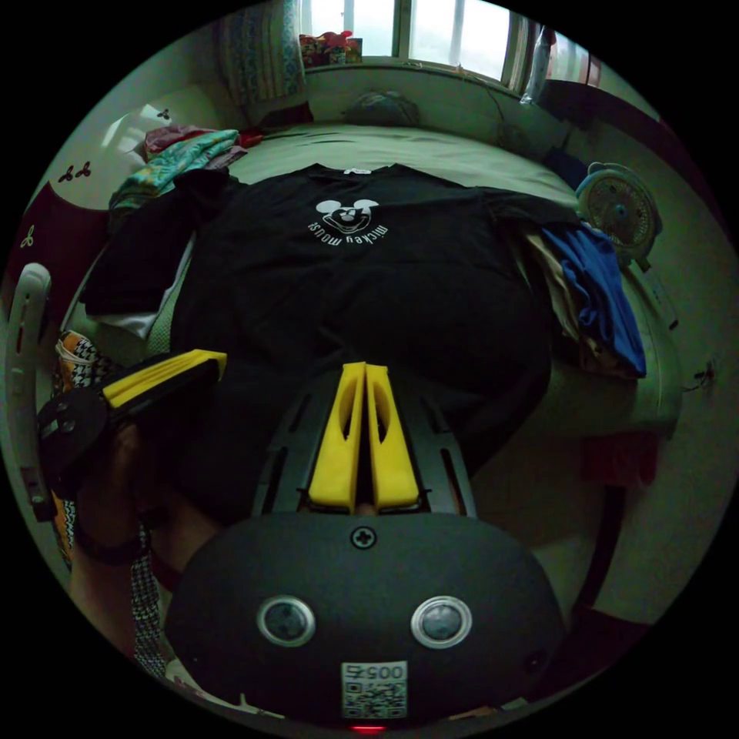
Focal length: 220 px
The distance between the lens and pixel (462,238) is 27.1 centimeters.
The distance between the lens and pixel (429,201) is 29.6 centimeters.
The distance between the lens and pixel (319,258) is 26.4 centimeters.
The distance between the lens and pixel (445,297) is 23.8 centimeters.
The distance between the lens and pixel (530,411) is 20.3 centimeters.
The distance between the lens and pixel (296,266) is 26.0 centimeters.
